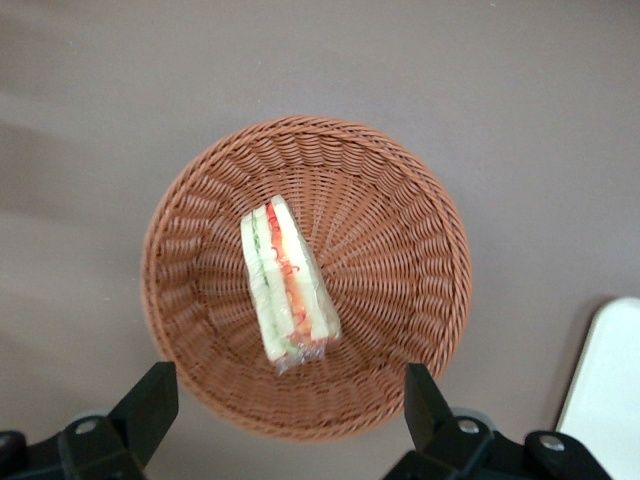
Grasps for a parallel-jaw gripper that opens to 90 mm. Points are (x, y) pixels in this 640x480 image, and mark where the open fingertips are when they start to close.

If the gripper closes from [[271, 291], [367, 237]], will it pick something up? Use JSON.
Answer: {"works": false, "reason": "finger_hits_object"}

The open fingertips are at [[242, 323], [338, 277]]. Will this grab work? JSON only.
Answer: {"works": true}

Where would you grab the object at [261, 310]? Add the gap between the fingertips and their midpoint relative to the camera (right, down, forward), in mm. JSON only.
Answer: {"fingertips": [[235, 317], [338, 270]], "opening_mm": 88, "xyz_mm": [-27, 38, 298]}

